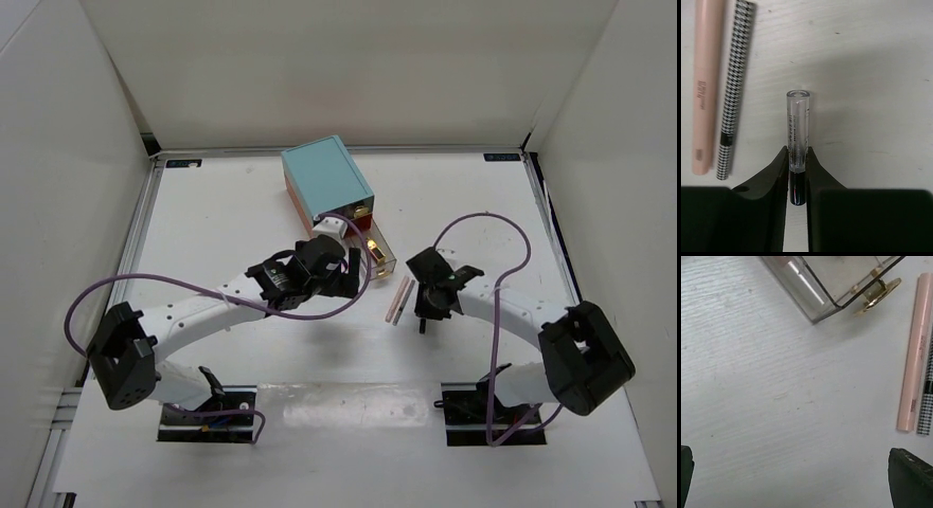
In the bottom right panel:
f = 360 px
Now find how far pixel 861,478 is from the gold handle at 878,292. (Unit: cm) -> Best guess: 14.6 centimetres.
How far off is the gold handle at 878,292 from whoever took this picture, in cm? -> Its depth is about 25.8 centimetres.
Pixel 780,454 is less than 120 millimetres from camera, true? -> no
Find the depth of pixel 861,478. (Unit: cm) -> Somewhere near 29.2 centimetres.
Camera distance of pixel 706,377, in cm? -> It's 26.7 centimetres away.
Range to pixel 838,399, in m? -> 0.290 metres.
